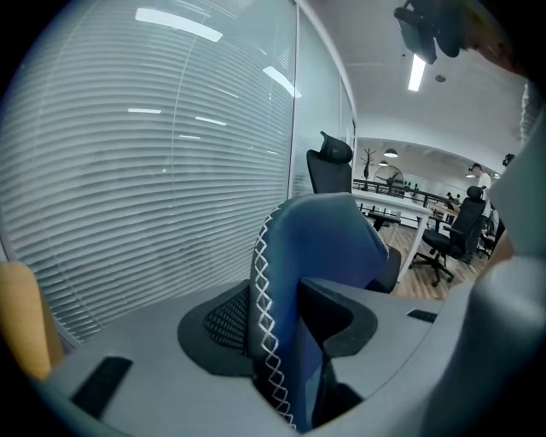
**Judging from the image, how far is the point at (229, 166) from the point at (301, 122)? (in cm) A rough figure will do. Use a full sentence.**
The distance from the point at (229, 166) to the point at (301, 122) is 54 centimeters.

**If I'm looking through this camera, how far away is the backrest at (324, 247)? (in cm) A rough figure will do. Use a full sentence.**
The range from the camera to the backrest at (324, 247) is 12 centimeters.

